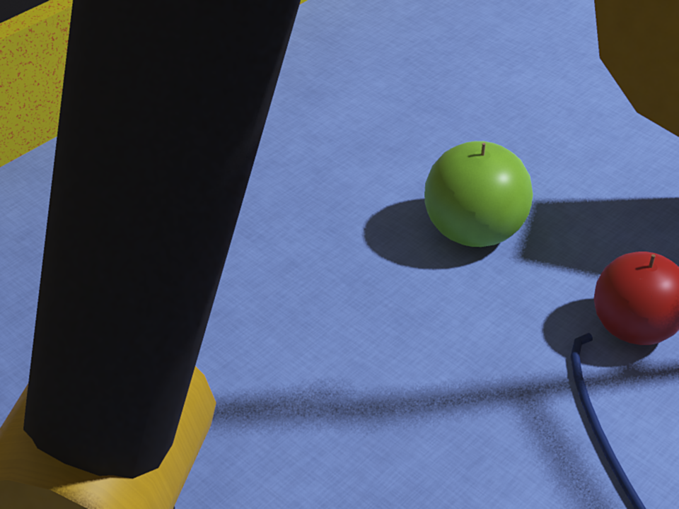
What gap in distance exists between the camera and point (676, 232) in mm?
888

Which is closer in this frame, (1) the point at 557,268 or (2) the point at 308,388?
(2) the point at 308,388

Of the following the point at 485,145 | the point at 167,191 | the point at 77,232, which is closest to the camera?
the point at 167,191

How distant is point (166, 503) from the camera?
0.508 metres

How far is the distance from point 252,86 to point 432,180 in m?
0.514

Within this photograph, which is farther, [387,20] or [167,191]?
[387,20]

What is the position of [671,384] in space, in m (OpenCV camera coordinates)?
(0.223, 0.088, 0.775)

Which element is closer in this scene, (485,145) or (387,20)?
(485,145)

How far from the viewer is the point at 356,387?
772 millimetres

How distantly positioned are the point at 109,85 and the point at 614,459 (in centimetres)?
48.9

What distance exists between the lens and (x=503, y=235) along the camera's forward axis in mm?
845

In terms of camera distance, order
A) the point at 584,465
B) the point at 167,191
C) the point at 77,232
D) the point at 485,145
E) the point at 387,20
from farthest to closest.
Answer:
the point at 387,20 > the point at 485,145 > the point at 584,465 > the point at 77,232 > the point at 167,191

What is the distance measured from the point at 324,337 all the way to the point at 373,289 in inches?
2.35

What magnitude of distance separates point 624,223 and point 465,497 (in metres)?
0.294

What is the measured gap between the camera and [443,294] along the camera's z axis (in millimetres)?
838

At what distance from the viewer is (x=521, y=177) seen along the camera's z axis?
0.838 meters

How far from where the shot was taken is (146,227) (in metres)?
0.370

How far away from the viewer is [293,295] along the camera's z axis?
2.742 ft

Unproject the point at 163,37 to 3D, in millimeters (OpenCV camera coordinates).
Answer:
(-49, -60, 317)

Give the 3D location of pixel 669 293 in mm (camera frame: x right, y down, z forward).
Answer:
(219, 26, 763)

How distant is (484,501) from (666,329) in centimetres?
17.6

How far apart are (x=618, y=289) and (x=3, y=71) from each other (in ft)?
1.624

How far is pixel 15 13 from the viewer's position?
263.8 centimetres
